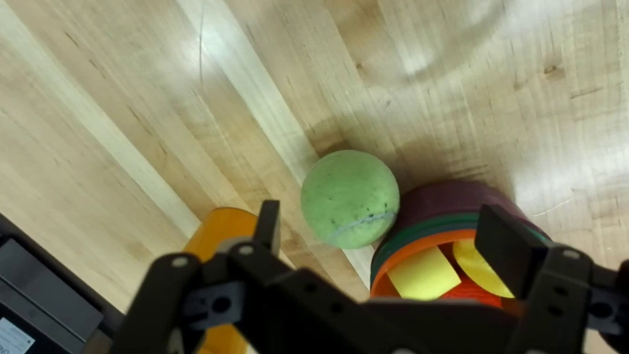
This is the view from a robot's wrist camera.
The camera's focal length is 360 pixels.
How long would a straight line from the light green ball @ (350, 199) to the yellow block @ (425, 276) be? (in cm) Just the number. 7.1
Point (507, 125) from point (591, 213), distance? (in cm) Just the number. 9.6
How much farther into the scene does point (14, 166) lie than point (433, 77)? (in cm) Just the number. 10.4
What's the camera depth reading for the light green ball @ (350, 199)? (in cm) Just the number. 21.5
Between point (591, 213) and point (451, 91), which is nearer the lens? point (451, 91)
farther from camera: point (417, 271) than point (527, 26)? (Y/N) Y
Need depth of the yellow block @ (425, 276) from the camera. (in cm) Just the number. 22.9
Would point (507, 125) be more than 45cm from the camera in this shot? (Y/N) N
